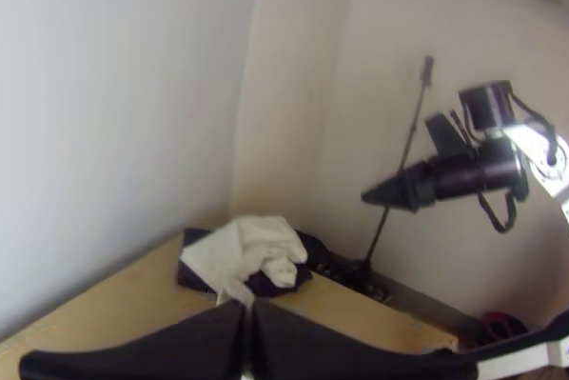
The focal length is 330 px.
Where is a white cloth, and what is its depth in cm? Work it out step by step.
Location: (255, 244)
Opposite edges: (208, 284), (296, 233)
Apparent size = √((296 − 208)² + (284 − 233)²) = 102 px
Real size ≈ 23.1 cm
Distance = focal length × real size ÷ apparent size = 330 × 23.1 ÷ 102 = 74.7 cm
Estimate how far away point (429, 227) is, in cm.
178.0
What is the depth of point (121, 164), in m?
0.746
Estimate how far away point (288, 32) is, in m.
1.148
